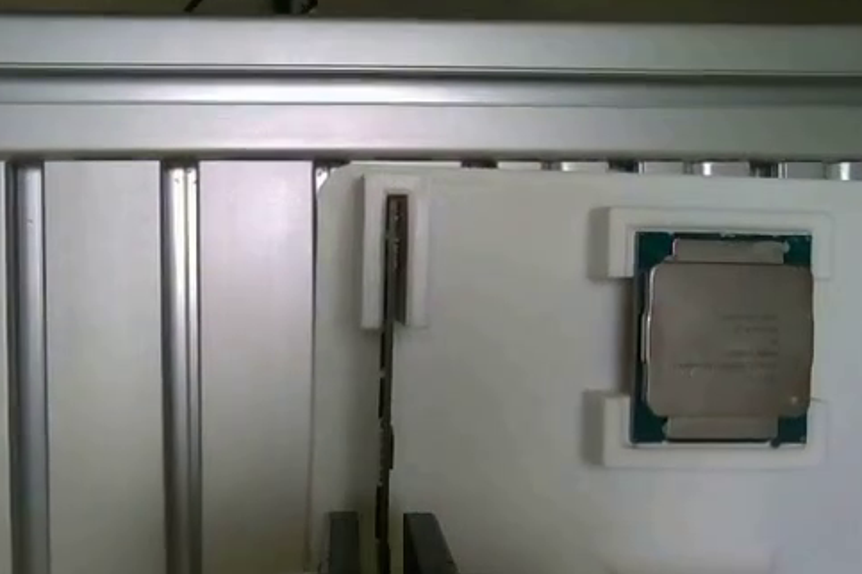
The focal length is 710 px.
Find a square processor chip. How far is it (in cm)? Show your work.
Position in the image: (721, 375)
Edge pixels: (720, 441), (726, 234)
Size in the image = sqrt((726 - 720)^2 + (441 - 234)^2) = 207 px
Physical size ≈ 5.1 cm
Depth = focal length * physical size / size in the image = 710 * 5.1 / 207 = 17.5 cm
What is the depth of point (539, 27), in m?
0.19
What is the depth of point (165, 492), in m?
0.18
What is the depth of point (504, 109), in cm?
18.8
